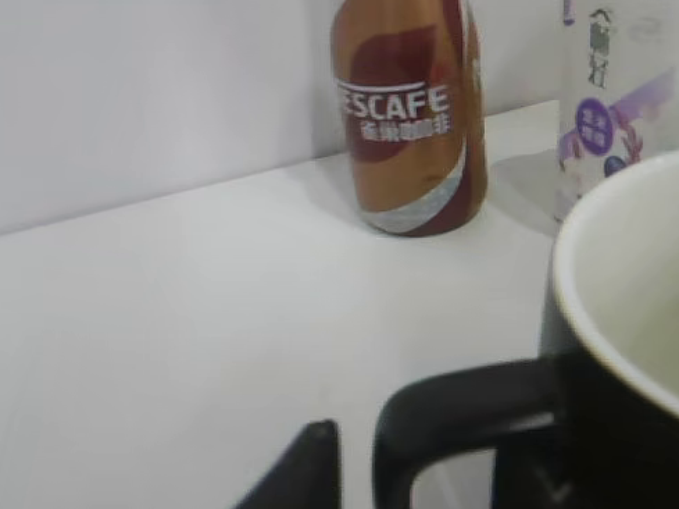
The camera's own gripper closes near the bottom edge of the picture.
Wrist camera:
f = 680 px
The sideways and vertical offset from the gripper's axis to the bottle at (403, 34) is 0.002 m left and 0.073 m up.
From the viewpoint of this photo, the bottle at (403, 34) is 0.233 m away.
